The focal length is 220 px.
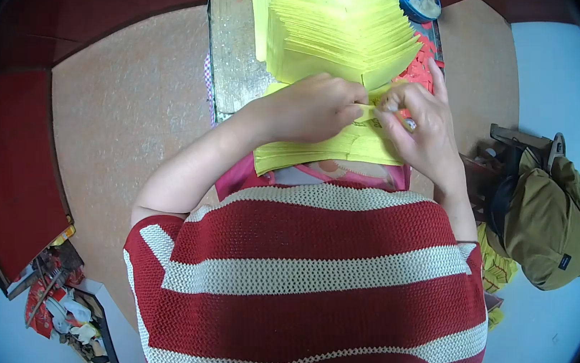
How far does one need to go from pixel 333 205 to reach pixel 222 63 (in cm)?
28.5

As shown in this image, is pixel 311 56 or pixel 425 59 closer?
pixel 311 56

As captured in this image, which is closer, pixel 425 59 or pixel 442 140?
pixel 442 140

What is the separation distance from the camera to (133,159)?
2.706 feet

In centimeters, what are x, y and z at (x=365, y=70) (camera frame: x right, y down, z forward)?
(8.7, -12.6, 21.7)

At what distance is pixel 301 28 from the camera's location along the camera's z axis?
0.201 meters

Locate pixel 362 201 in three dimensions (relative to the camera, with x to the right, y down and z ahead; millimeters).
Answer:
(73, 19, 214)

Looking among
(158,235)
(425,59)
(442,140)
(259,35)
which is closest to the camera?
(442,140)

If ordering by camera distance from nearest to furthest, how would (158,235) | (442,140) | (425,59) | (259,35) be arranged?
(442,140), (158,235), (259,35), (425,59)

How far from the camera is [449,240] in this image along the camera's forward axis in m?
0.176

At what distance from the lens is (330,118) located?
201 mm

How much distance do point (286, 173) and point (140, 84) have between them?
88.3 centimetres

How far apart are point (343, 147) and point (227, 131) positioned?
0.451 ft

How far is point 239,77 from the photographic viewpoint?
1.059 ft

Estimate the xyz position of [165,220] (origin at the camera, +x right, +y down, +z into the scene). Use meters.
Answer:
(-0.148, 0.046, 0.230)

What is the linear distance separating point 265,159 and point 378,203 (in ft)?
0.444

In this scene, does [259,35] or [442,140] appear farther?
[259,35]

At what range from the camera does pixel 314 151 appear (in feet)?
0.839

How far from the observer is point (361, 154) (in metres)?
0.263

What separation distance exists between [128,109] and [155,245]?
87.3cm

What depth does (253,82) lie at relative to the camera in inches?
12.87

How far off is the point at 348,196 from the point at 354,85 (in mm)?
113

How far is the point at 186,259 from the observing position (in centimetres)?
18.8
